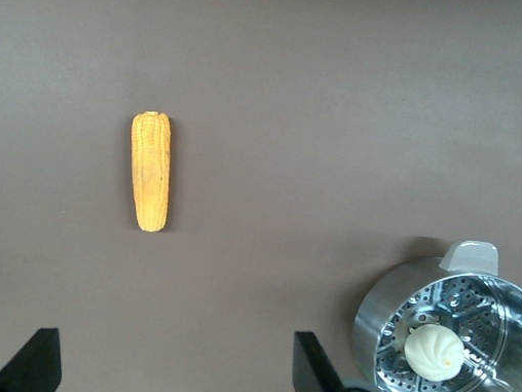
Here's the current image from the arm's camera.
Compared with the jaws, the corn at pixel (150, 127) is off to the left.
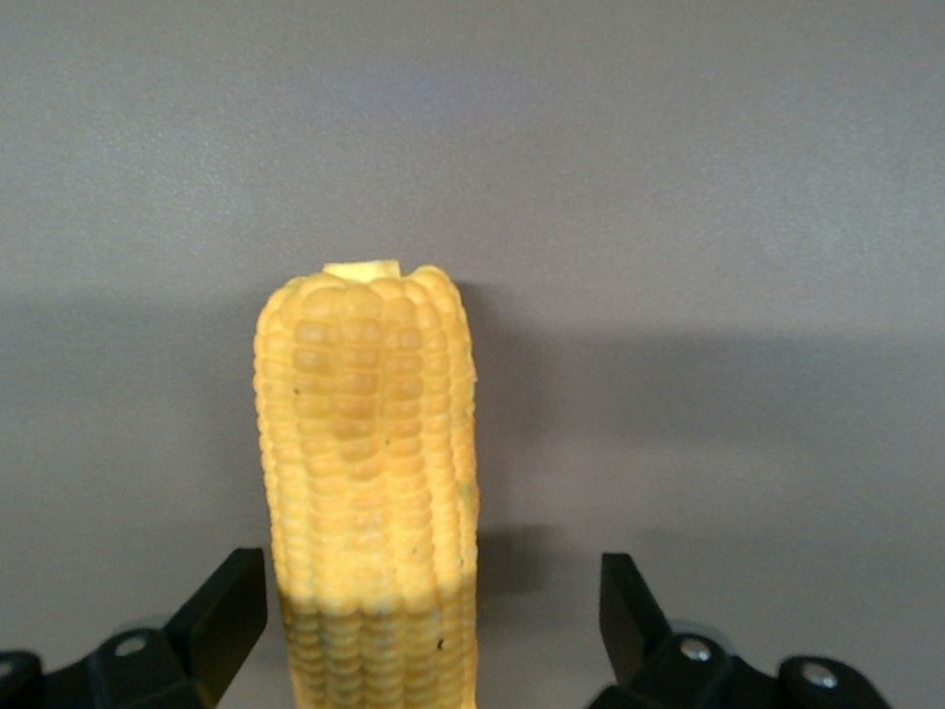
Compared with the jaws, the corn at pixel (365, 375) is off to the left.
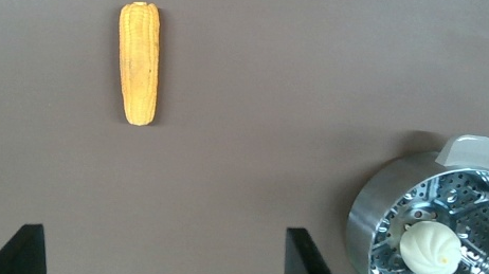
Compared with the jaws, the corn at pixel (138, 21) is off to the left.
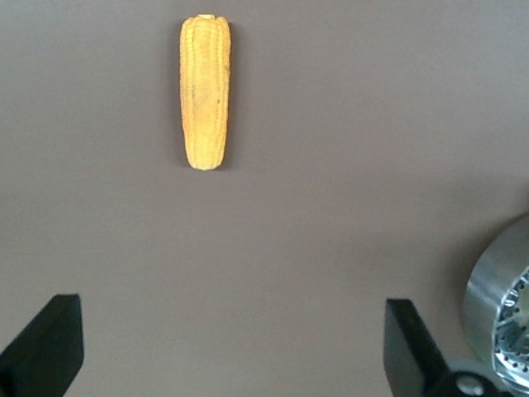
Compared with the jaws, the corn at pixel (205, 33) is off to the left.
